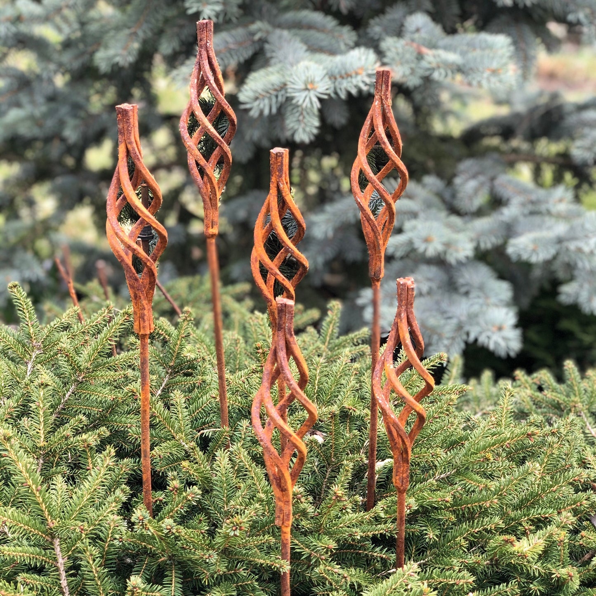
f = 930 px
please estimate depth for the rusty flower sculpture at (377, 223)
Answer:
Approx. 0.757 meters.
